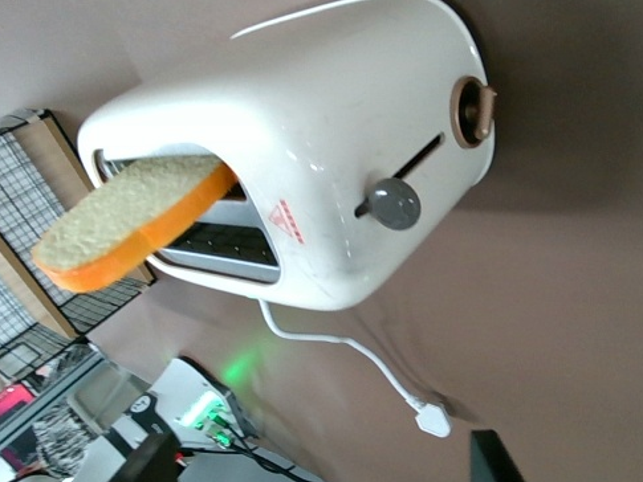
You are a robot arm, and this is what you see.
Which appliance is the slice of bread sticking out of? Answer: Toaster
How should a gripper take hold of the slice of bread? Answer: Gently, without squashing it
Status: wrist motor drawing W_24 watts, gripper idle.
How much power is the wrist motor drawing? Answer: The wrist motor is drawing W_24 watts.
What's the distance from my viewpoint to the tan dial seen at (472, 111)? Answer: approx. 27.9 cm
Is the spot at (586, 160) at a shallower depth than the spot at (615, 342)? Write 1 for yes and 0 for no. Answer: 1
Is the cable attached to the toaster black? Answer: White
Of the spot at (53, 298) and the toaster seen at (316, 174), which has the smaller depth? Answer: the toaster seen at (316, 174)
